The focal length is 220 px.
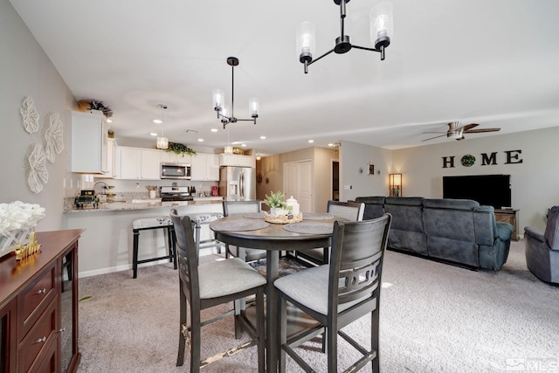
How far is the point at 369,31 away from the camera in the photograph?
1.81m

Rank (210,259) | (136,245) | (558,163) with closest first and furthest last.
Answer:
(136,245), (210,259), (558,163)

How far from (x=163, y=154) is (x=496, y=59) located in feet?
19.5

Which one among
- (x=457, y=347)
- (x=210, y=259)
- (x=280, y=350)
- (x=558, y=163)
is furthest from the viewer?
(x=558, y=163)

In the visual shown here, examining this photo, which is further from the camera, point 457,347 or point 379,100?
point 379,100

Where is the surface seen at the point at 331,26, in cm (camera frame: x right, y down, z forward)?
(40, -124, 174)

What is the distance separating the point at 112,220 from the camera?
297 centimetres

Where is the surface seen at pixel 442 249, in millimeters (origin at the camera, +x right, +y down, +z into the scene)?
(2320, 896, 3193)

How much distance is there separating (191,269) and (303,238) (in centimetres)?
63

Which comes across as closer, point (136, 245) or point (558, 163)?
point (136, 245)

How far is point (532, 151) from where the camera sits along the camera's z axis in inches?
189

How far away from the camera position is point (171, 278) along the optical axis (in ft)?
9.10

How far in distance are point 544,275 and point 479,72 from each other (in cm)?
234

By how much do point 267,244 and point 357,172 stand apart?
17.7 feet

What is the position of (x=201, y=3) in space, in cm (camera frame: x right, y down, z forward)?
(-53, -124, 152)

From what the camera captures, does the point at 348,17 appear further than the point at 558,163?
No

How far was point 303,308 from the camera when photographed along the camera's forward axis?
1.20 m

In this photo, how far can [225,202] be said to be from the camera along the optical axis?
2541mm

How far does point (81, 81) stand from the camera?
2.58 metres

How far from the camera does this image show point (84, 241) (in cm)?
283

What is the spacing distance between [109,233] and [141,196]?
9.29 ft

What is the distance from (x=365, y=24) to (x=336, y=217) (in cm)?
158

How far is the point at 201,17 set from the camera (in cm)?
163
